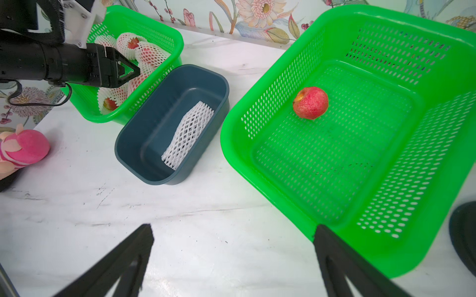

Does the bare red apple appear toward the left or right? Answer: right
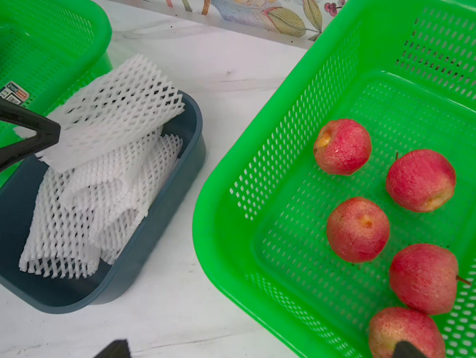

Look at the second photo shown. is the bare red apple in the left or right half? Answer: right
